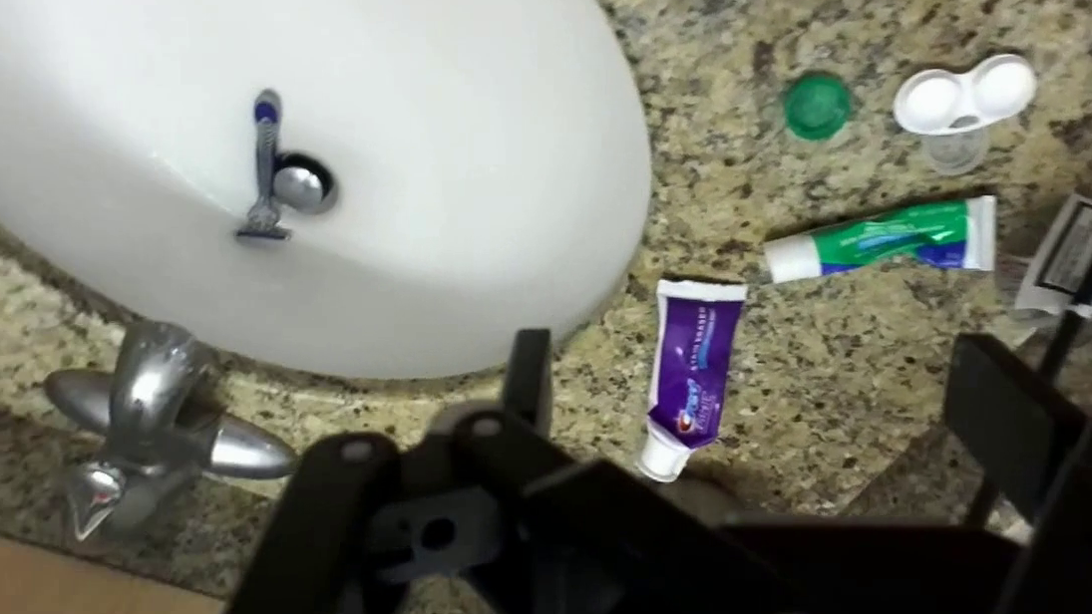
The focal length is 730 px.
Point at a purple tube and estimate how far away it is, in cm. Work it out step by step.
Position in the image: (699, 306)
Edges: (654, 377), (725, 386)
Size in pixels = sqrt((725 - 654)^2 + (386 - 377)^2) = 72 px
Actual size ≈ 4.2 cm
Depth = focal length * actual size / size in pixels = 730 * 4.2 / 72 = 42.6 cm
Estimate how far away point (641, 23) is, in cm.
33.9
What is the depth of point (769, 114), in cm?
36.1
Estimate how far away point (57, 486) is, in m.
0.444
